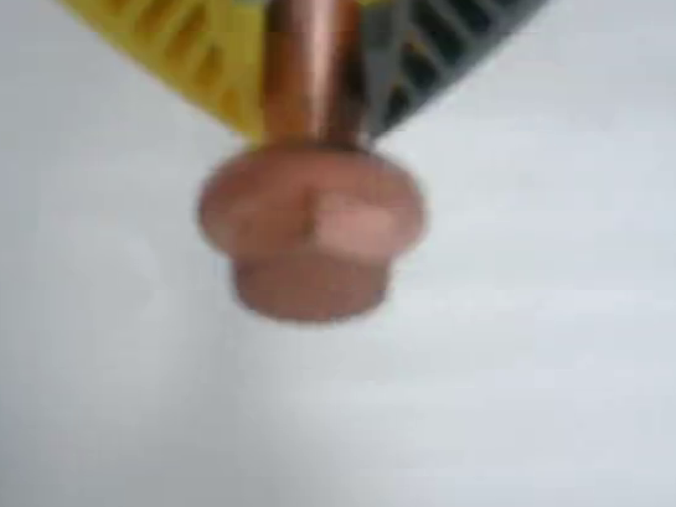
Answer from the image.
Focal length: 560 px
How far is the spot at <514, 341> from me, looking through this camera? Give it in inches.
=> It's 7 inches away.
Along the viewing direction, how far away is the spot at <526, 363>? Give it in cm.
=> It's roughly 18 centimetres from the lens.
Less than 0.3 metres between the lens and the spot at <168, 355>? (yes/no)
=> yes
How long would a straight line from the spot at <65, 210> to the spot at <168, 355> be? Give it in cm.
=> That's roughly 5 centimetres.
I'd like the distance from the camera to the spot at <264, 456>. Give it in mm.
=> Roughly 193 millimetres from the viewpoint.
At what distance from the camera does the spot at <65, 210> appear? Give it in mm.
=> The depth is 159 millimetres.
